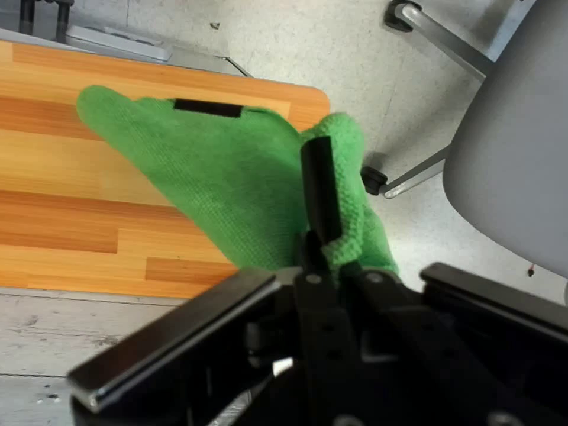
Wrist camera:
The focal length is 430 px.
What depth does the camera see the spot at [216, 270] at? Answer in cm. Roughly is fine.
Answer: Around 48 cm.
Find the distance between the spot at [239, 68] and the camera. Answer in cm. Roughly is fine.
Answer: 96 cm, roughly.
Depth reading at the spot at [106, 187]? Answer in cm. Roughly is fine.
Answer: Approximately 43 cm.
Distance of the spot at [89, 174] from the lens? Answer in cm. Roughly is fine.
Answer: It's 42 cm away.
